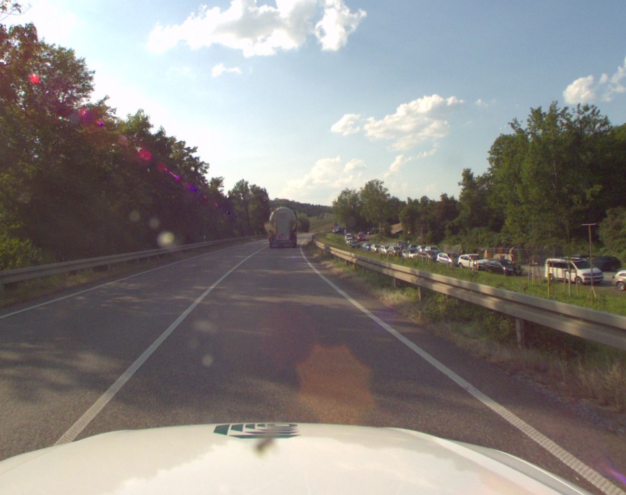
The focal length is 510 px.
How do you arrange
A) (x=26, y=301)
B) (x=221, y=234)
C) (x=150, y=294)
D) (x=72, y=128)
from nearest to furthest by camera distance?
(x=26, y=301) → (x=150, y=294) → (x=72, y=128) → (x=221, y=234)

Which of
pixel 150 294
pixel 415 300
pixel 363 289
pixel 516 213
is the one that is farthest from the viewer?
pixel 516 213

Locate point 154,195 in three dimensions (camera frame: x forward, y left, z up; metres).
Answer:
(38.94, 12.70, 4.01)

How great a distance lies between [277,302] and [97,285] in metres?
6.83

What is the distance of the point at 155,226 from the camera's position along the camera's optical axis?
3993 centimetres

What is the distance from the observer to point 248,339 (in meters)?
7.40

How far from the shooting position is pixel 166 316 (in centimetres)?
936

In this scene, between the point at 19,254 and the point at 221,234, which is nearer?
the point at 19,254

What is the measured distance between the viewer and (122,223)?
30.3 m

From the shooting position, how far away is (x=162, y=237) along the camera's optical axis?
36958 mm

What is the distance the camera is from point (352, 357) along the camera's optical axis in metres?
6.47

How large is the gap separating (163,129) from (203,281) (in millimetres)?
20791

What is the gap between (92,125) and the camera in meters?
22.2

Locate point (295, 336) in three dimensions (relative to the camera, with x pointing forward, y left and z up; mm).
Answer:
(7642, 322, -1300)

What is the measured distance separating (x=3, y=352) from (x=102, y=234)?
819 inches

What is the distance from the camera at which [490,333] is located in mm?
7465

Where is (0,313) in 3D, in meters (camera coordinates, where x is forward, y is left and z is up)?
(9.68, 6.39, -1.33)

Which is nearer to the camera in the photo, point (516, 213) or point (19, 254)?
point (19, 254)

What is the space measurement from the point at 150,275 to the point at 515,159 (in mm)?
71882

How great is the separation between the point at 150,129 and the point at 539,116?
184ft

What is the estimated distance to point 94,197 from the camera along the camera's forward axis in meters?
26.5

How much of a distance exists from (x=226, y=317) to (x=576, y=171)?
68943 millimetres
